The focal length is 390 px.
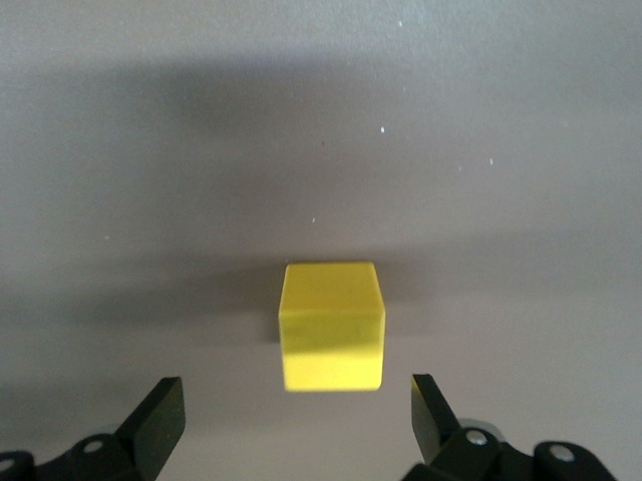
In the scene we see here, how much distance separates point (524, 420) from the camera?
0.910 ft

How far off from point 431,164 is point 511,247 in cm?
6.9

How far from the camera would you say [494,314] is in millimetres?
238

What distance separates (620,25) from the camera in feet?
0.56

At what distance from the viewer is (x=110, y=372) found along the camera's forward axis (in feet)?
0.85

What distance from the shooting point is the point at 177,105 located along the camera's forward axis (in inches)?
7.32

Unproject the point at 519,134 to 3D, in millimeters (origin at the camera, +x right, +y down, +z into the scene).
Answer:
(97, -53, 191)

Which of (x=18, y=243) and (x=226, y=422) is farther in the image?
(x=226, y=422)

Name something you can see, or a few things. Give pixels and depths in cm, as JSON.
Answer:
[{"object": "block", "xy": [331, 327], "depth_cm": 18.4}]

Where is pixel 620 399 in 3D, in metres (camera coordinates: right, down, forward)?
(0.207, 0.110, 0.268)

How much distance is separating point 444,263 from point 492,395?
0.11m

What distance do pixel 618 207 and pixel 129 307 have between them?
11.24 inches

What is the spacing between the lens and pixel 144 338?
0.25m

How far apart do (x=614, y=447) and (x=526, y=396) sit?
93 mm

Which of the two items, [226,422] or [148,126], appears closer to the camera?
[148,126]

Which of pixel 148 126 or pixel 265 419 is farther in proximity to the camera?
pixel 265 419

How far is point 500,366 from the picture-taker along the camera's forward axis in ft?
0.84

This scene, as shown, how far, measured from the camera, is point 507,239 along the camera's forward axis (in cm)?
21.6
